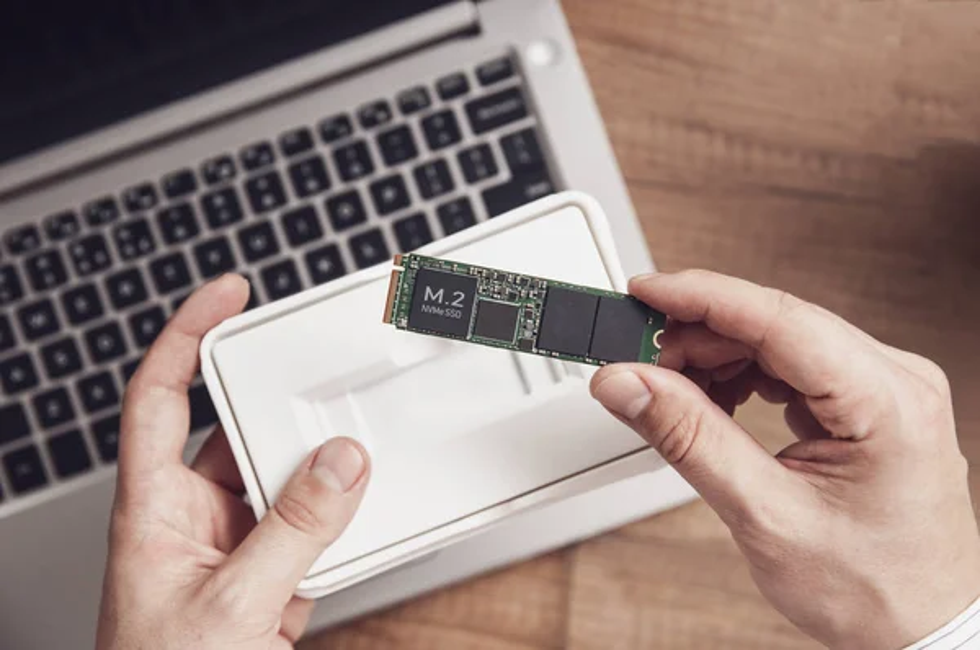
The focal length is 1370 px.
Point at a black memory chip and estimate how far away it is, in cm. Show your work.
Location: (443, 302)
Opposite edges: (412, 298), (472, 307)
Apparent size = √((472 - 412)² + (307 - 298)²) = 61 px
Physical size ≈ 1.9 cm
Distance from the camera = focal length × physical size / apparent size = 1370 × 1.9 / 61 = 42.7 cm
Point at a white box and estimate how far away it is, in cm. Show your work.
Location: (423, 399)
Opposite edges: (231, 445), (593, 369)
Apparent size = √((593 - 231)² + (445 - 369)²) = 370 px
Physical size ≈ 12.2 cm
Distance from the camera = focal length × physical size / apparent size = 1370 × 12.2 / 370 = 45.2 cm
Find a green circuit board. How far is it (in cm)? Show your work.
Location: (521, 314)
Opposite edges: (391, 288), (659, 337)
Apparent size = √((659 - 391)² + (337 - 288)²) = 272 px
Physical size ≈ 8.4 cm
Distance from the camera = focal length × physical size / apparent size = 1370 × 8.4 / 272 = 42.3 cm
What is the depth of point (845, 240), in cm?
52.7
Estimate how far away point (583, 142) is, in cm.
51.4
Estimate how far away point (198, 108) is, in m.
0.53
